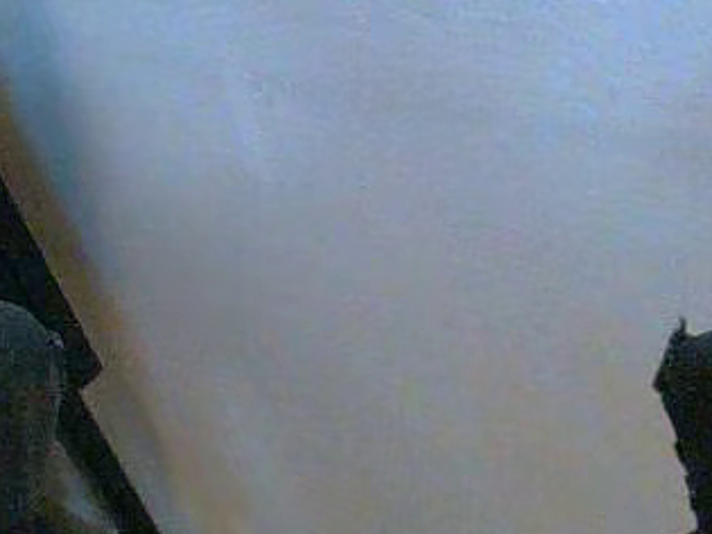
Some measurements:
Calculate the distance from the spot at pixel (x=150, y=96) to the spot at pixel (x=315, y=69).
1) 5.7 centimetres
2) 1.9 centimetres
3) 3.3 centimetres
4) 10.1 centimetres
4
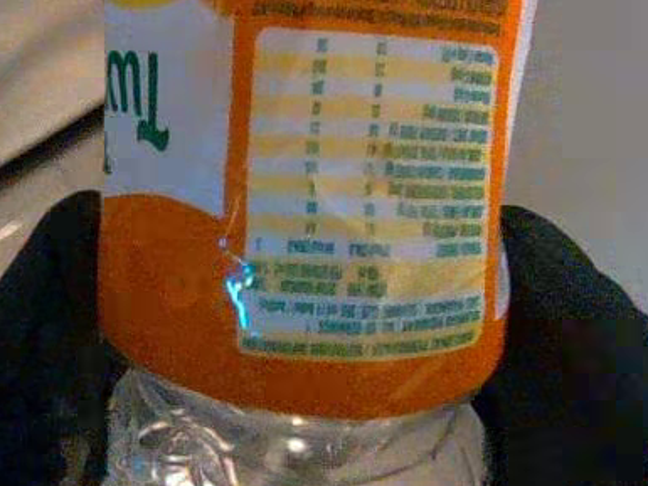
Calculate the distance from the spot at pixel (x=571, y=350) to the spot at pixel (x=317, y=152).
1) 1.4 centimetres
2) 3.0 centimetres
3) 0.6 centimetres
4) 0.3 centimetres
2
